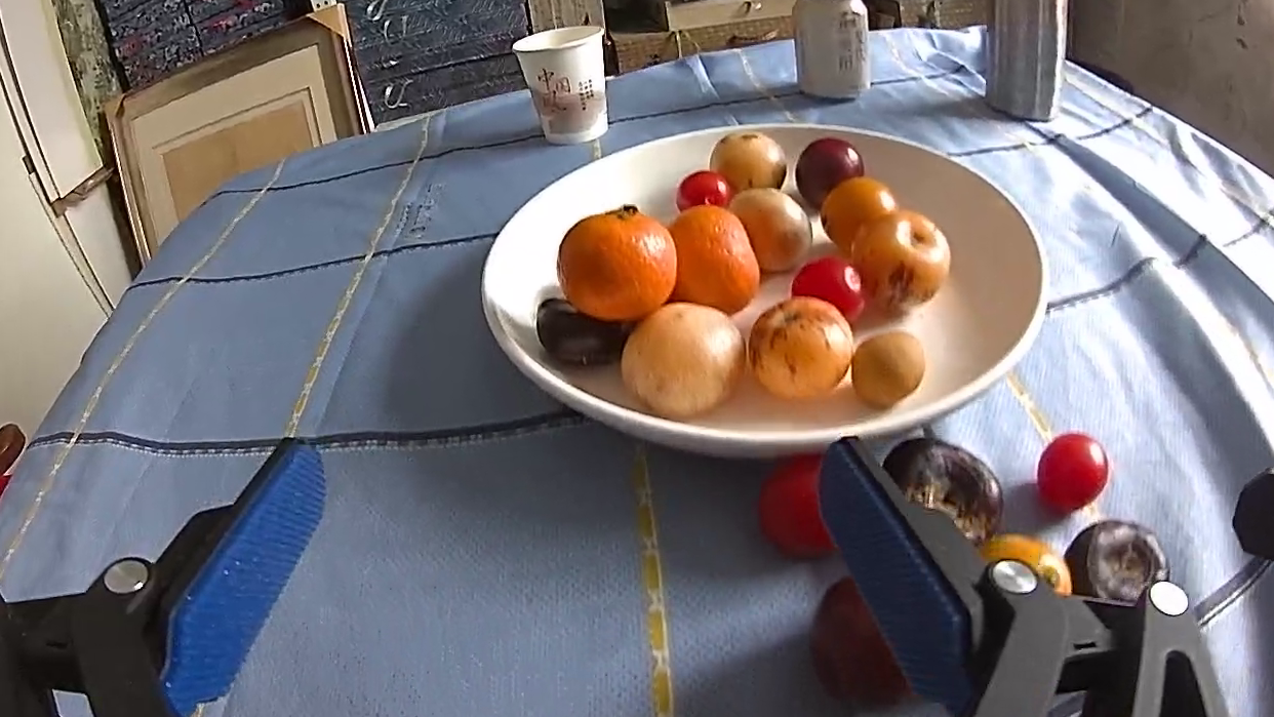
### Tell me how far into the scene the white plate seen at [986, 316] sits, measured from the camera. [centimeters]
22.1

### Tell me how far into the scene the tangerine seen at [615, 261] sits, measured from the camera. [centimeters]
22.0

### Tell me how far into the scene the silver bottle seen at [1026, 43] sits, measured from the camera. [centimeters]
37.5

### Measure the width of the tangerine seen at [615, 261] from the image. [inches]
1.7

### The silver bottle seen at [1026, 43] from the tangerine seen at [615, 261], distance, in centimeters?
41.4

